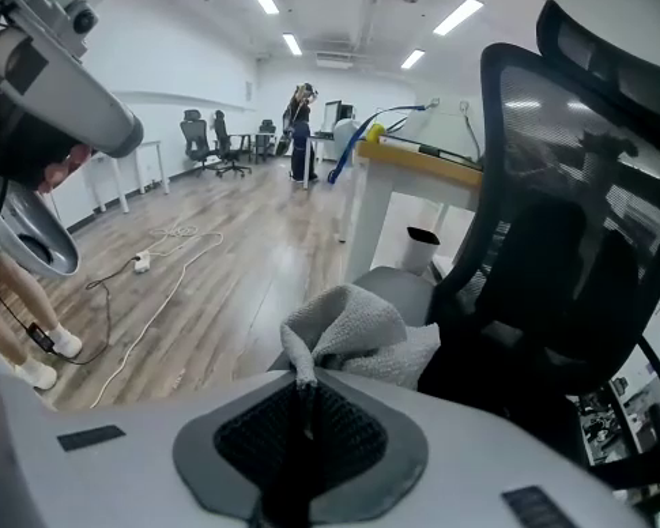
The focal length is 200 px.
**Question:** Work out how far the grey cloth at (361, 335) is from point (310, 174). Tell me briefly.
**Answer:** roughly 3556mm

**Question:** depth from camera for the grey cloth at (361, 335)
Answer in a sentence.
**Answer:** I'd say 116mm.

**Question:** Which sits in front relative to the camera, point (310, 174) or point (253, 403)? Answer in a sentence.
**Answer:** Point (253, 403) sits closer.

